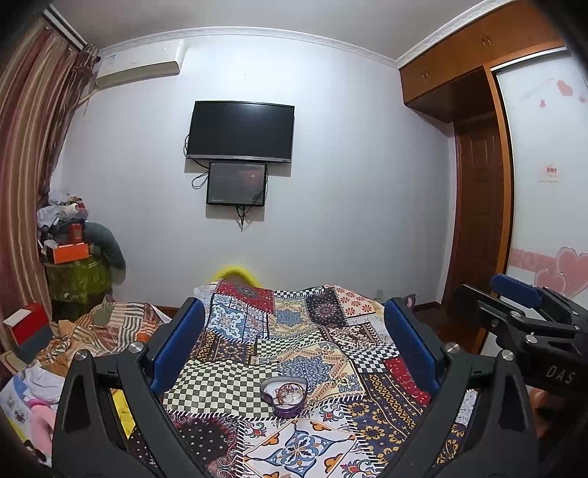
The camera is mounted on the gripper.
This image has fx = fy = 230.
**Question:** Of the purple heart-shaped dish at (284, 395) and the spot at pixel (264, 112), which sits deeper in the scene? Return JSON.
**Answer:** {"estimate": "spot at pixel (264, 112)"}

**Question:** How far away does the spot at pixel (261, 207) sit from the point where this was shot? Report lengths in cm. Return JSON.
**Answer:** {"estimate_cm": 154.9}

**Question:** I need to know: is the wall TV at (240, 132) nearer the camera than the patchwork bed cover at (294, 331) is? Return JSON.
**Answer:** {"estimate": false}

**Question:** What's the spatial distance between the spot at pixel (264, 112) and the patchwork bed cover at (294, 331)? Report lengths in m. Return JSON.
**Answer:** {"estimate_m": 1.373}

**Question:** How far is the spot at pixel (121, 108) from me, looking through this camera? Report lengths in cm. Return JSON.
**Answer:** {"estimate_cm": 118.6}

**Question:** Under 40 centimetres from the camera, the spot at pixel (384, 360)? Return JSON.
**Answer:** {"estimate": false}

